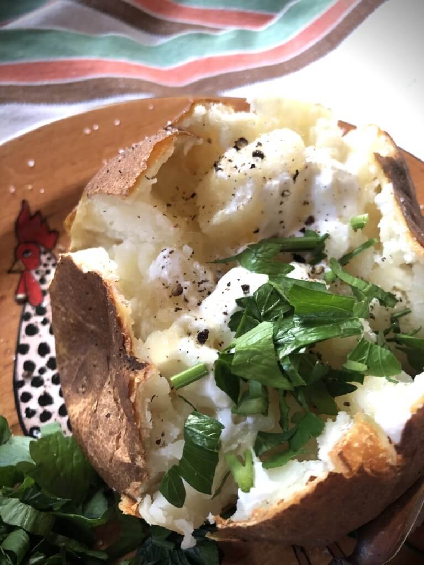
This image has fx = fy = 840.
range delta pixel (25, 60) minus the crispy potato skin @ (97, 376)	9.2 centimeters
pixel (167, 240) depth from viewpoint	19.7 centimeters
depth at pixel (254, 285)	18.4 centimeters
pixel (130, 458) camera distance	18.3 centimeters
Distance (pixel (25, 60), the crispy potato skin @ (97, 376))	14.0 centimeters
